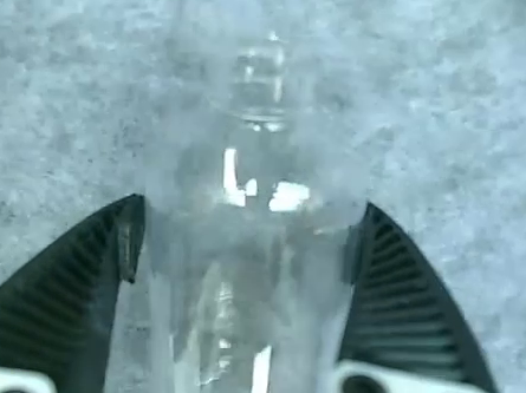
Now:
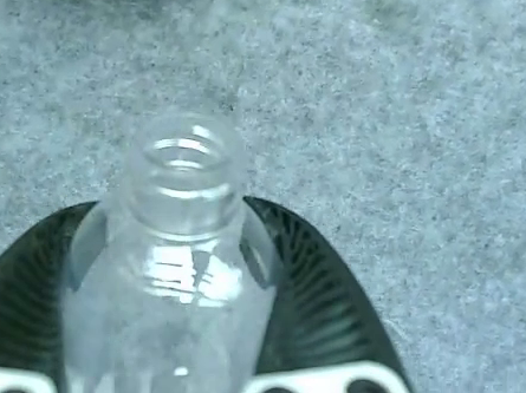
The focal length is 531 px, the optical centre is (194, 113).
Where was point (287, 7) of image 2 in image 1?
[40, 71]
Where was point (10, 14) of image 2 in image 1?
out of view
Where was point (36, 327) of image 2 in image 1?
on the gripper
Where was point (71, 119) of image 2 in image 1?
out of view
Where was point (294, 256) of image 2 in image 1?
on the gripper
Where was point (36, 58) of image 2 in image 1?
out of view
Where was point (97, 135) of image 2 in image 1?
out of view
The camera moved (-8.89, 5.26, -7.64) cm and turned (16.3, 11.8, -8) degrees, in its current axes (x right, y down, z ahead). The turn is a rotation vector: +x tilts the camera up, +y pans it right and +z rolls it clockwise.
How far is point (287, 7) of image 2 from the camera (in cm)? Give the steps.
Same point in image 1: (40, 71)
Lens distortion: small
Corrected for the turn = (40, 71) rotated by (-16.3, -11.8, 8) degrees = (-94, 195)
Parallax in x = -94 - 287 = -381 px
Pixels from centre = -94 - 194 = -288 px
Depth = (focal length * move right - pixels from centre * move ahead) / parallax = (531 * (-8.89) - (-288) * (-7.64)) / (-381) = (-4720.59 - 2200.32) / (-381) = -6920.91 / (-381) = 18.2 cm
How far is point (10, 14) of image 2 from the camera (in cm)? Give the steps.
Same point in image 1: out of view, so can't triangulate
Depth by eye ≈ 17.2 cm
